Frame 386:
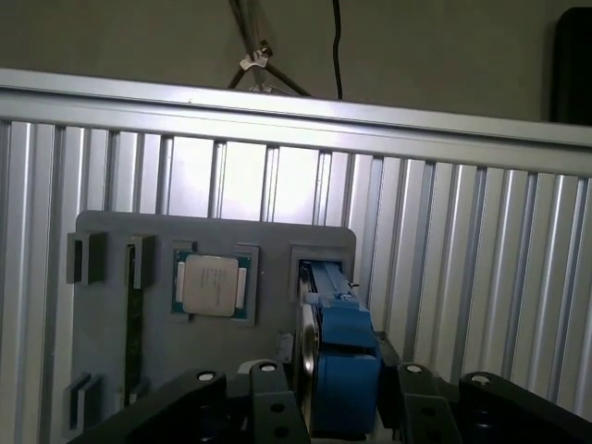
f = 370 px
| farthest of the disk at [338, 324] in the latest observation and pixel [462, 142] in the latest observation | Pixel [462, 142] in the latest observation. |
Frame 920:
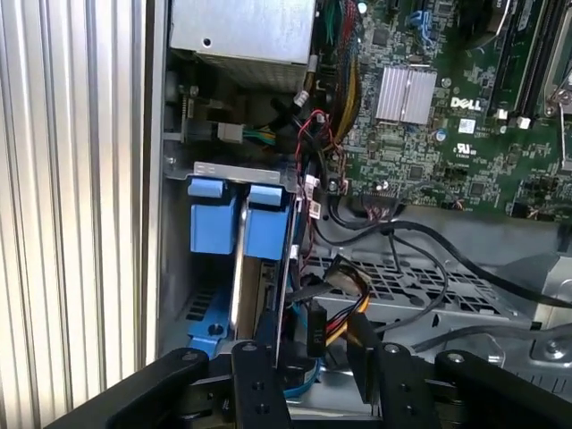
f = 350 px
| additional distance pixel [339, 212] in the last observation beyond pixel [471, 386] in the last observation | 237 millimeters. |
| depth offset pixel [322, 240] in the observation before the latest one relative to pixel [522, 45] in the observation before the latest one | -789 millimeters. |
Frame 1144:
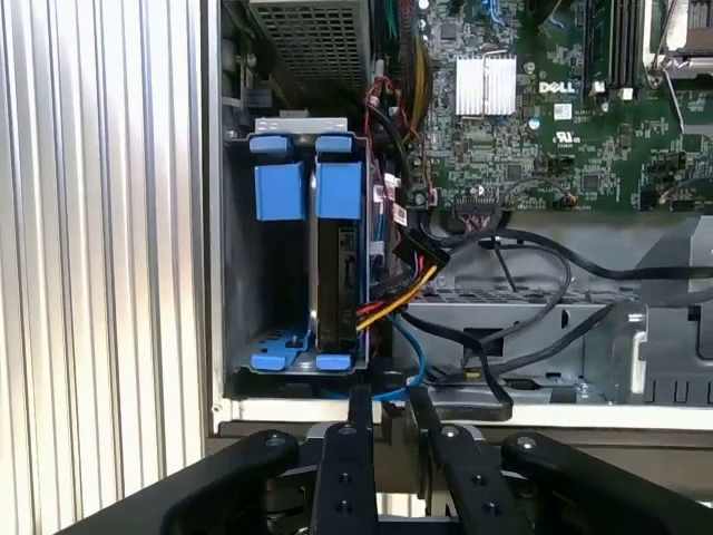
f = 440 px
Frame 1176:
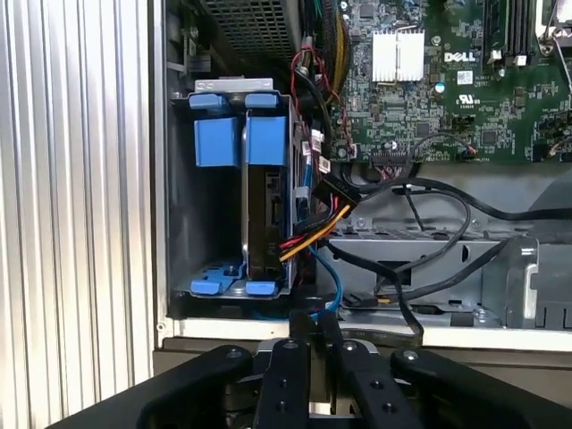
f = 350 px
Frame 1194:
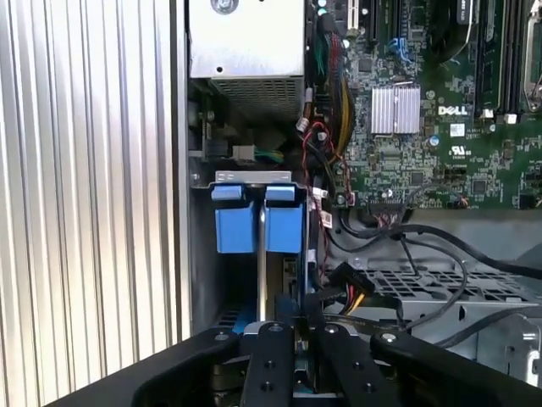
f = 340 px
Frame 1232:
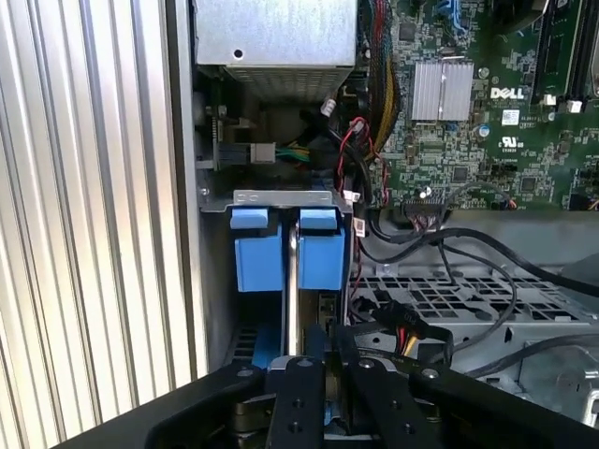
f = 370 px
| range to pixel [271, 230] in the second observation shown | 189 millimeters. |
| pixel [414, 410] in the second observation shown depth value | 81 millimeters. |
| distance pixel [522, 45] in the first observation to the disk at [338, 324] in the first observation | 1263 millimeters. |
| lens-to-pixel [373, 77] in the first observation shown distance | 1053 millimeters. |
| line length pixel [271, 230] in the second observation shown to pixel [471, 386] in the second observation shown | 116 millimeters. |
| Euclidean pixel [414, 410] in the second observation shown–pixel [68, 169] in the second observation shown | 368 millimeters. |
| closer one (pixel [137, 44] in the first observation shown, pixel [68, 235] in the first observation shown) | Pixel [68, 235] in the first observation shown. |
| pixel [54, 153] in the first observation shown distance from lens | 267 millimeters. |
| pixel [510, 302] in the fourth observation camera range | 199 millimeters. |
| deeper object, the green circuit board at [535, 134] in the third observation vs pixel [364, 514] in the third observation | The green circuit board at [535, 134] in the third observation. |
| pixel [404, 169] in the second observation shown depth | 317 millimeters. |
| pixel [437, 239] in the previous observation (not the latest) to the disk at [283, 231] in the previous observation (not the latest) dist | 213 millimeters. |
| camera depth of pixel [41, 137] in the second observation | 334 millimeters. |
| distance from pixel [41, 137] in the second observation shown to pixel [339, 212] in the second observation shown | 293 millimeters. |
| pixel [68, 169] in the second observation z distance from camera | 341 millimeters. |
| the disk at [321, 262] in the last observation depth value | 175 millimeters. |
